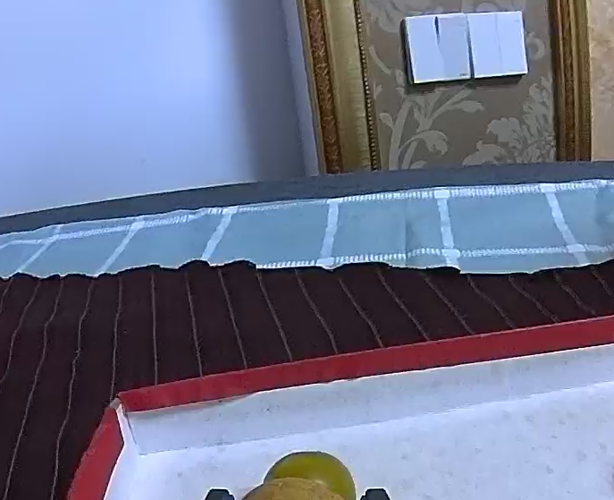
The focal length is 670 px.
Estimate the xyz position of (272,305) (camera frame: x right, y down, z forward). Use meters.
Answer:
(-0.021, 0.033, 0.404)

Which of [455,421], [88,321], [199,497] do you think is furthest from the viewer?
[88,321]

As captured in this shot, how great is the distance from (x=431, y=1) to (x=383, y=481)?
0.712 m

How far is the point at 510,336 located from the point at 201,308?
0.660ft

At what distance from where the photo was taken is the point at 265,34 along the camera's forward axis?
88.0 centimetres

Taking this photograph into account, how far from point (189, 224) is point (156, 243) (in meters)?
0.041

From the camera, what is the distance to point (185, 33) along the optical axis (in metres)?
0.862

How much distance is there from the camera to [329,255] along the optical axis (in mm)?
477

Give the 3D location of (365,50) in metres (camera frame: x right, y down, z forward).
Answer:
(0.074, -0.254, 0.822)

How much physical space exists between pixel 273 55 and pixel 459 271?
0.578m

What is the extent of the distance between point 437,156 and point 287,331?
57.3 centimetres

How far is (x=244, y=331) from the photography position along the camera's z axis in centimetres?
37.9

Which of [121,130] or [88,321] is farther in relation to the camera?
[121,130]

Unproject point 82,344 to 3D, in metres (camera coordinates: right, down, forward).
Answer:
(-0.136, 0.055, 0.387)

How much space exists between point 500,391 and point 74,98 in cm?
75.5

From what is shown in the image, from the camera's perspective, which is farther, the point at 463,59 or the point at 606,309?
the point at 463,59

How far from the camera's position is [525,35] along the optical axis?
854mm

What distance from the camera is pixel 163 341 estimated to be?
1.251 feet

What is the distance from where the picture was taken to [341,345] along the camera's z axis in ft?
1.151

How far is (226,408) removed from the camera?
27.6 centimetres

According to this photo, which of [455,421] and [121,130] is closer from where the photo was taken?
[455,421]

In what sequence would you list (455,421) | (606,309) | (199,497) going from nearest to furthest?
(199,497) → (455,421) → (606,309)

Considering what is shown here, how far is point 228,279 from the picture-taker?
1.451 feet
